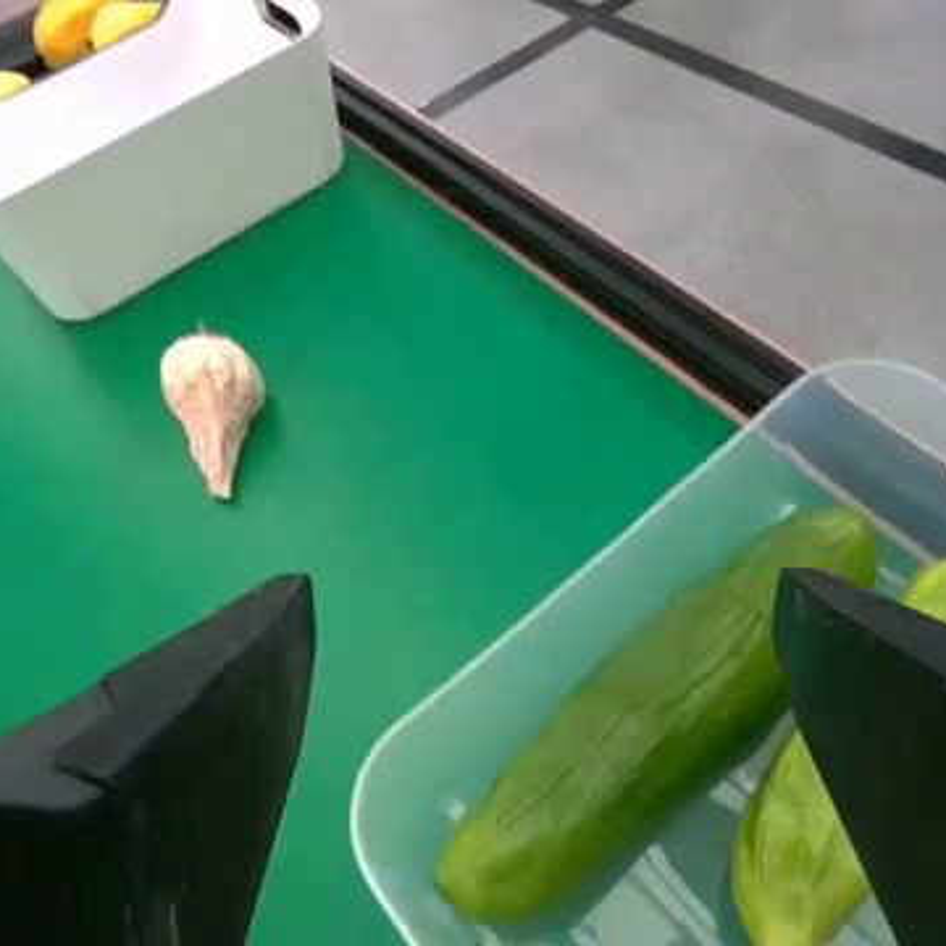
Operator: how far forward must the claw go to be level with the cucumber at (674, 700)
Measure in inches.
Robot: 3.9in
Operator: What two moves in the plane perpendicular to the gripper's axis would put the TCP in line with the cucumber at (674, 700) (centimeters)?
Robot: Right: 5.0cm and down: 8.5cm
